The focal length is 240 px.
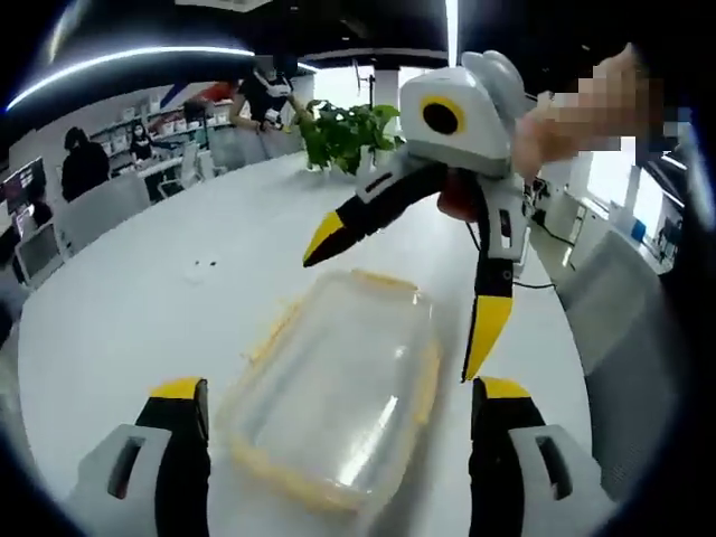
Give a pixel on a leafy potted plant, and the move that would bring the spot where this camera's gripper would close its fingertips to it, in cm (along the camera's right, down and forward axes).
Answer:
(347, 134), offset (-0.7, -44.5, 48.3)

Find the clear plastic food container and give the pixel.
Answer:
(336, 392)

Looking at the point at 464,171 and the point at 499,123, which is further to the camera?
the point at 464,171

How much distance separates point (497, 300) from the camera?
0.112 m

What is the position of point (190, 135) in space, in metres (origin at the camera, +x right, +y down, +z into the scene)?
(-3.371, -2.849, 3.539)

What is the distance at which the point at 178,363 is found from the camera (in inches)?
7.50

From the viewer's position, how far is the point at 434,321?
266 mm

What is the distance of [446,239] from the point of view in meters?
0.443

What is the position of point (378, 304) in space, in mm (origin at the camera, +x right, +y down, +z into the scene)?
(34, 41, 288)

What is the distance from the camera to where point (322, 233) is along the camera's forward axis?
0.188 m

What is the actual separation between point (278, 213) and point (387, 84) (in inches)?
233.38

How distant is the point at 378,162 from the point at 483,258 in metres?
0.706

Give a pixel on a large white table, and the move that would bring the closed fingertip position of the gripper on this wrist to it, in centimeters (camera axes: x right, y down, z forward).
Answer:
[167,302], offset (-25.7, -0.6, 13.6)

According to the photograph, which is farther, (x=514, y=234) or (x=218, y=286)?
(x=218, y=286)

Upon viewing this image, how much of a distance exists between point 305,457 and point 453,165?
247mm

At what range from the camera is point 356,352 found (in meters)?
0.229

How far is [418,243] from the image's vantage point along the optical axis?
42.4cm

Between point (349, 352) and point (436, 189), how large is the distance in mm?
174

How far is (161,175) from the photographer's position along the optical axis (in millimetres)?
2022
